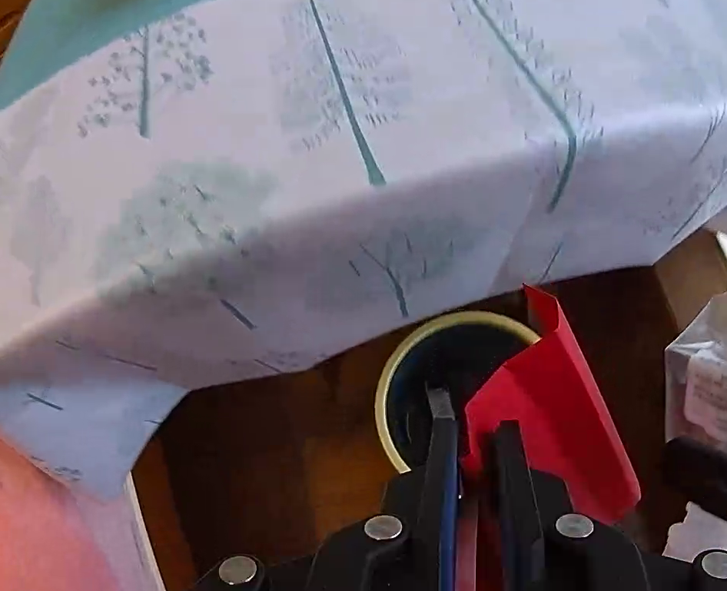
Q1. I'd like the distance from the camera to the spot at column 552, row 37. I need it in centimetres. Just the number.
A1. 20.7

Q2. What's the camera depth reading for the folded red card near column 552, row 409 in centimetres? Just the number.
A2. 11.9

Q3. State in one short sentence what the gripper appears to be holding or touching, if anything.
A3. The gripper appears to be holding or touching a folded red sheet, like card or paper.

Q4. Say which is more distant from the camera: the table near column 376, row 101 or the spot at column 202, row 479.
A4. spot at column 202, row 479

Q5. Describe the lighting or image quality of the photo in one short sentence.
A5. The picture is slightly soft, with the cloth well lit and the area beneath it in shadow.

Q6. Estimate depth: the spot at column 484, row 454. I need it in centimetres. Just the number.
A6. 10.6

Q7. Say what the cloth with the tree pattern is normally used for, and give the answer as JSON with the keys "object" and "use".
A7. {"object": "cloth with tree pattern", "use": "covering and protecting a surface such as a table"}

